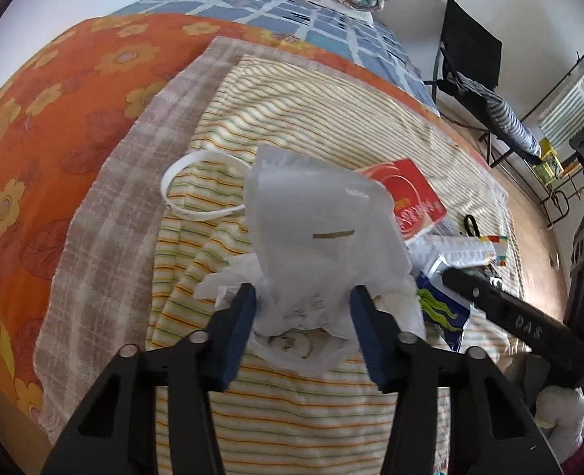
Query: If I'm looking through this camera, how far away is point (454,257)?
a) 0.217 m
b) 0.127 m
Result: a
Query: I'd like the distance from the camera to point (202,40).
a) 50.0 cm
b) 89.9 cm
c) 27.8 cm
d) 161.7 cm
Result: c
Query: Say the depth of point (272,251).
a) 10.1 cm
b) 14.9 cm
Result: a
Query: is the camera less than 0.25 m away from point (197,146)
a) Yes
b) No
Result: a
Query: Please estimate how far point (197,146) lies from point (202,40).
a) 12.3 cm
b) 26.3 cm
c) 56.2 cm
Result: b
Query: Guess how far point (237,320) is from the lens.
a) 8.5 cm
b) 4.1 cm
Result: a
